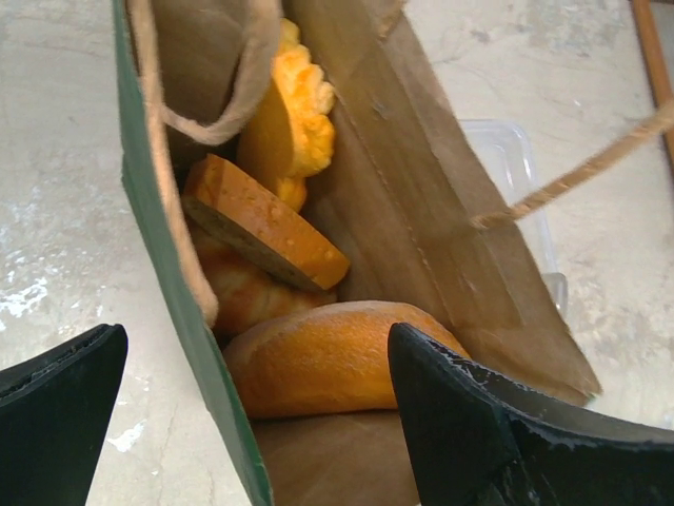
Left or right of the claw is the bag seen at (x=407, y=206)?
Right

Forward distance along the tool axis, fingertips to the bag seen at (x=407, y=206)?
61 mm

